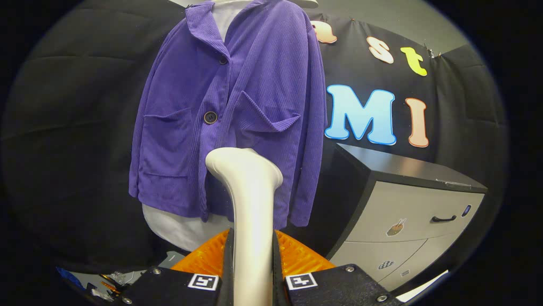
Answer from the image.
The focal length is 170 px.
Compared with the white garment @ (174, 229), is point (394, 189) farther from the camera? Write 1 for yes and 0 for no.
0
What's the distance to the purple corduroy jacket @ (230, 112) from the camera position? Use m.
0.259 m
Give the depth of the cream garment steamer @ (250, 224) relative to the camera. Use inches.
4.9 in
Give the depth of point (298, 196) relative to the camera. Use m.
0.310 m
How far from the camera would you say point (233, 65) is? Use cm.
26.4 cm
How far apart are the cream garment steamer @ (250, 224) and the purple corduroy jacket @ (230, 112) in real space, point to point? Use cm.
19.7 cm
